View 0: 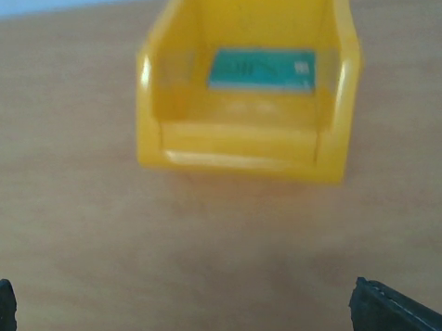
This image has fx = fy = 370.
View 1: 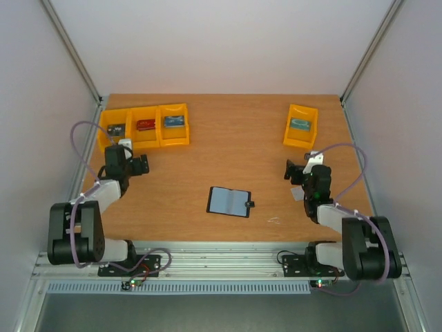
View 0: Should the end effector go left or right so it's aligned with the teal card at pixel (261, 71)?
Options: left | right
right
